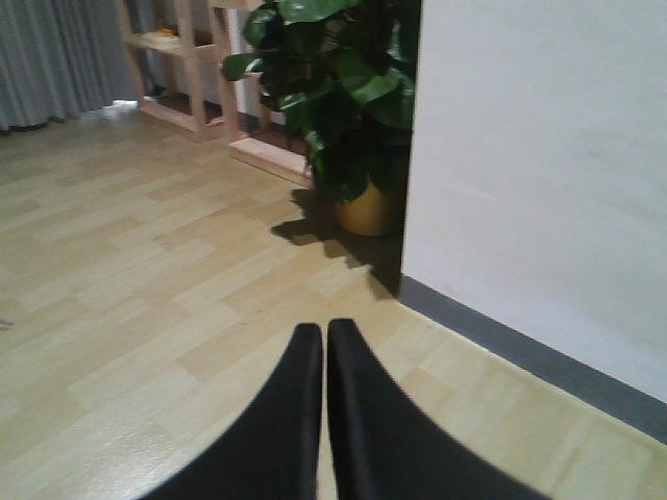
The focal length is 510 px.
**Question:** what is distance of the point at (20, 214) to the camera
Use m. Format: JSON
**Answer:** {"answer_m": 2.1}

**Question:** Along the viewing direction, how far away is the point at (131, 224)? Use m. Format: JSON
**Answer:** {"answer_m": 2.1}

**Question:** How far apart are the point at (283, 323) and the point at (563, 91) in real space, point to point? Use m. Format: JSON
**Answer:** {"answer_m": 0.9}

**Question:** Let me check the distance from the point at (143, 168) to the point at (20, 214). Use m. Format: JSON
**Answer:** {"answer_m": 0.6}

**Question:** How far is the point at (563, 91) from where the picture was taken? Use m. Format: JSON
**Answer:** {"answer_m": 1.0}

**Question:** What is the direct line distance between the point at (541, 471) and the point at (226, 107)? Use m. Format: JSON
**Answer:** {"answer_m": 2.1}

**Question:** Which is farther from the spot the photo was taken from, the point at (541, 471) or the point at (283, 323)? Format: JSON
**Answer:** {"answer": "point at (283, 323)"}

